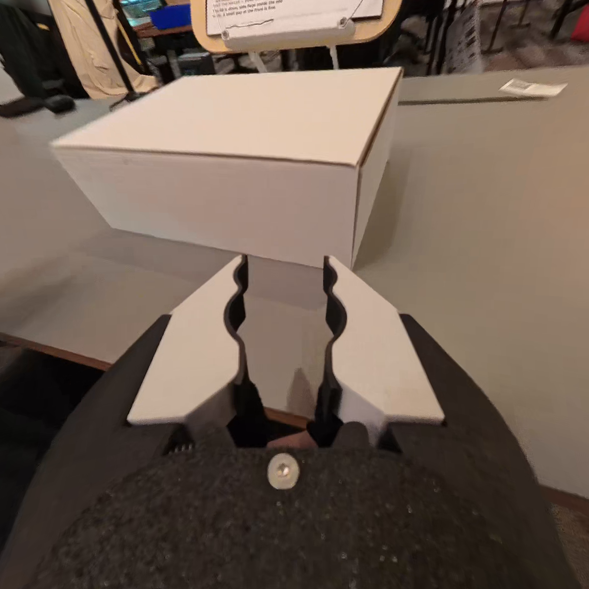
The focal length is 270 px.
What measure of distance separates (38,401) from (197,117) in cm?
35.4

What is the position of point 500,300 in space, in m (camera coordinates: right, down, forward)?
(0.166, 0.004, 0.221)

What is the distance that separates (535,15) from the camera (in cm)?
363.6

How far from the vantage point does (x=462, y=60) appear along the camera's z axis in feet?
5.810

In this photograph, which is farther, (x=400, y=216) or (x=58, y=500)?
(x=400, y=216)

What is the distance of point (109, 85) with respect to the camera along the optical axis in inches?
61.89

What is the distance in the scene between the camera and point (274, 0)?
1.312ft

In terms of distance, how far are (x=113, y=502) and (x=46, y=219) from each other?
48.3cm

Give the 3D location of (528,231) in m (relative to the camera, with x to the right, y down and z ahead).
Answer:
(0.227, -0.063, 0.265)

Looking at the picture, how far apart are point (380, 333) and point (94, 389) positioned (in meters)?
0.081

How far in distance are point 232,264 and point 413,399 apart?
0.288ft

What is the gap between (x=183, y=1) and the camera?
2100 millimetres

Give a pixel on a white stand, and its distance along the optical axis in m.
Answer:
(289, 38), 0.408 m

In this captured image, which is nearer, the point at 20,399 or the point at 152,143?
the point at 152,143

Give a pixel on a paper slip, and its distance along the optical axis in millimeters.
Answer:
(531,88), 481 millimeters

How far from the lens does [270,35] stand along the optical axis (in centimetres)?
40.7

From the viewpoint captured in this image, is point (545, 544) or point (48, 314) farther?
point (48, 314)

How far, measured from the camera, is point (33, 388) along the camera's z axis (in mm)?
307

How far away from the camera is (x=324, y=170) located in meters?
0.180
